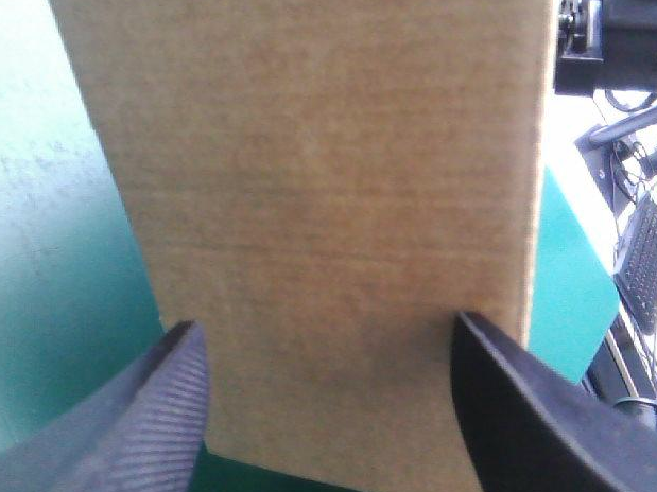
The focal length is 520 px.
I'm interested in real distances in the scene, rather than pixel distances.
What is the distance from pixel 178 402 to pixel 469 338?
57 millimetres

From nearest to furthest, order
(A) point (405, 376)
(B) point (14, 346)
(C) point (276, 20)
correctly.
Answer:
(C) point (276, 20), (A) point (405, 376), (B) point (14, 346)

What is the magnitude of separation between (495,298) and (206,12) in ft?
0.282

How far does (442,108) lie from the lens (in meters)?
0.100

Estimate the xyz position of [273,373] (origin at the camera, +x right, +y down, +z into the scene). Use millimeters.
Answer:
(-15, 36, 149)

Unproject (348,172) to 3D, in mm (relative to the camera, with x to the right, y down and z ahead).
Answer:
(4, -16, 113)

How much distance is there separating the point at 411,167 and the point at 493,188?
1.7 cm

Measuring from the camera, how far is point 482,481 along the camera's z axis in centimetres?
10.6

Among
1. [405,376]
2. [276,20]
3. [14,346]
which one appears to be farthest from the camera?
[14,346]

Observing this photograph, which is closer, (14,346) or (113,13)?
(113,13)

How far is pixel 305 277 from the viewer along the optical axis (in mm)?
130

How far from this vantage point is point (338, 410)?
0.149 m

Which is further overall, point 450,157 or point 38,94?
point 38,94

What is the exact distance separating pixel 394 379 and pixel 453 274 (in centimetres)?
3.6

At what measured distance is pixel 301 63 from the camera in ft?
0.342

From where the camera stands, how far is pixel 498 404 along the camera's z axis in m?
0.095

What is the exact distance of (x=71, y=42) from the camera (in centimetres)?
11.7

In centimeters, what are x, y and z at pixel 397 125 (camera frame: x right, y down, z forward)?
(1.4, -2.4, 10.4)

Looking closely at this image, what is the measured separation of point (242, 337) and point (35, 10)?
1.117ft

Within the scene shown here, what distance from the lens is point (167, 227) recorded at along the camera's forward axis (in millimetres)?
135

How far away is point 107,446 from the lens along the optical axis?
0.235 feet

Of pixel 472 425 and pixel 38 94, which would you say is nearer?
pixel 472 425

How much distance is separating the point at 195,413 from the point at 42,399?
0.236 metres
